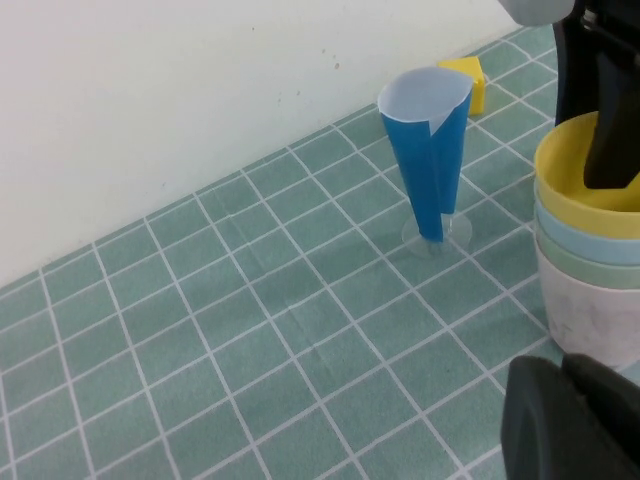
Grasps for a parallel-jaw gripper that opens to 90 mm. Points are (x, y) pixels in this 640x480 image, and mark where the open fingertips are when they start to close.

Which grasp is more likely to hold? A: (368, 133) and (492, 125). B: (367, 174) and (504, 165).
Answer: A

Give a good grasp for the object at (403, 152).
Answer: [[367, 138], [494, 120]]

